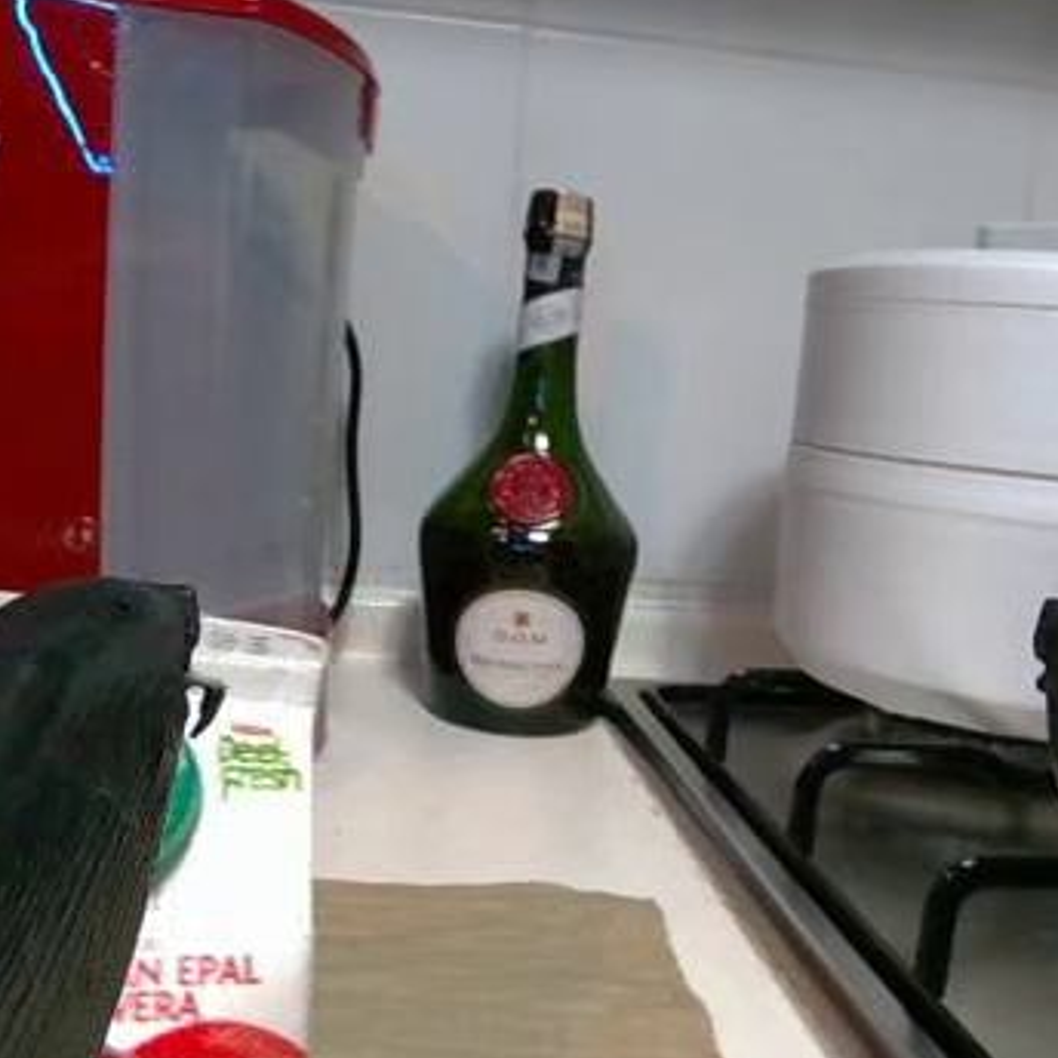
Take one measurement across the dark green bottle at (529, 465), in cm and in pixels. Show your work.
True size ≈ 23.3 cm
Opposite edges: (529, 201), (529, 733)
Size in the image = 733 - 201 = 532 px
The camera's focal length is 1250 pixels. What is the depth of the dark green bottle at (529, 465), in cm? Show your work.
Depth = focal length * true size / size in the image = 1250 * 23.3 / 532 = 54.7 cm
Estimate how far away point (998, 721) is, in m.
0.433
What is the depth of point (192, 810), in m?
0.207
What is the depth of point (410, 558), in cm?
63.4
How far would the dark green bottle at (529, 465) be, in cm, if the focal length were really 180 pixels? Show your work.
Depth = focal length * true size / size in the image = 180 * 23.3 / 532 = 7.9 cm
